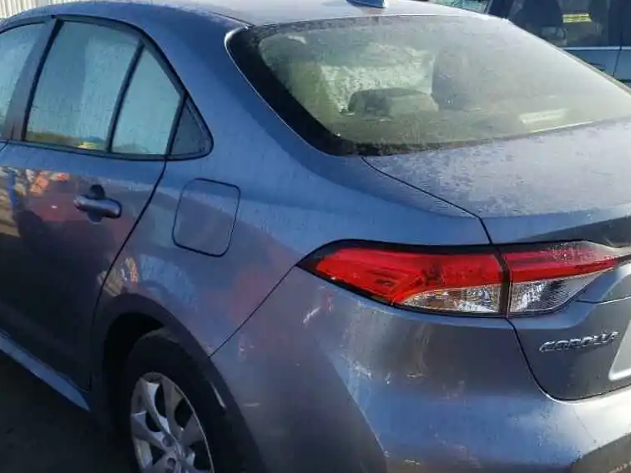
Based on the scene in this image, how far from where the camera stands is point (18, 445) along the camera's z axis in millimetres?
3301

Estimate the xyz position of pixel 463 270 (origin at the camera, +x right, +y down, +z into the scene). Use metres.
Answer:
(0.31, 0.07, 1.76)

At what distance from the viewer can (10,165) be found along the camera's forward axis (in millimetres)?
3180

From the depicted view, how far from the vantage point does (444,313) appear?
178cm

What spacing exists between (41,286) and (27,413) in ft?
2.56

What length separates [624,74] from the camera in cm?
487

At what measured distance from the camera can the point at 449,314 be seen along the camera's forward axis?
1.78 metres

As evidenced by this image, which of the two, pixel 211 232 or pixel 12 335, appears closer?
pixel 211 232

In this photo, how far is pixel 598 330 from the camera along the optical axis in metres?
1.83

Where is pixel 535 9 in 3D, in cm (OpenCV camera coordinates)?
(141, -145, 553)

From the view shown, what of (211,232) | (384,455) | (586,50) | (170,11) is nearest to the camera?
(384,455)

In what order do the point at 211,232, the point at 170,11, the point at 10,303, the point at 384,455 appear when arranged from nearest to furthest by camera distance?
the point at 384,455 → the point at 211,232 → the point at 170,11 → the point at 10,303

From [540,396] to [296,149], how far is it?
82 centimetres

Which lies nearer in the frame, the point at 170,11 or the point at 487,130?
the point at 487,130

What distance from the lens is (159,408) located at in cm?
251

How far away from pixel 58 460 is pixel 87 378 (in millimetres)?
509

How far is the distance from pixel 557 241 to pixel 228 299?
80 cm

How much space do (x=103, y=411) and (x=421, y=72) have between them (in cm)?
150

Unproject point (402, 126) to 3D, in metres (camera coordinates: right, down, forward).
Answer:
(0.23, -0.29, 2.28)

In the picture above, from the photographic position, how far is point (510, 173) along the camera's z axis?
1993mm

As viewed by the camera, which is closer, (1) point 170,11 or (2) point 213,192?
(2) point 213,192

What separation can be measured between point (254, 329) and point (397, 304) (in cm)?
40

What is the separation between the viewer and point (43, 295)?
10.0 ft
